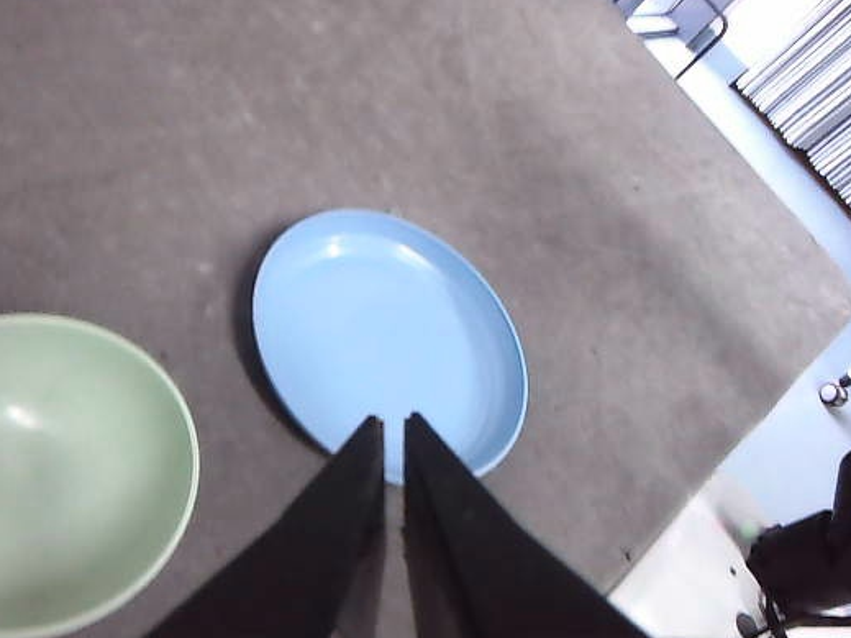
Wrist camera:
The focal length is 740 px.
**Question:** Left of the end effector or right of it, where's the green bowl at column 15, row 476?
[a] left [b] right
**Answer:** [a] left

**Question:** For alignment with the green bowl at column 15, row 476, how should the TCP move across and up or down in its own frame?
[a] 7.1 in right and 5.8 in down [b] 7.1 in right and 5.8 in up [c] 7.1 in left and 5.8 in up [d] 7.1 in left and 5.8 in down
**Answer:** [d] 7.1 in left and 5.8 in down

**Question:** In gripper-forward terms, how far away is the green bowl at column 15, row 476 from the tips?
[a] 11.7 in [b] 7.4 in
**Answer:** [b] 7.4 in

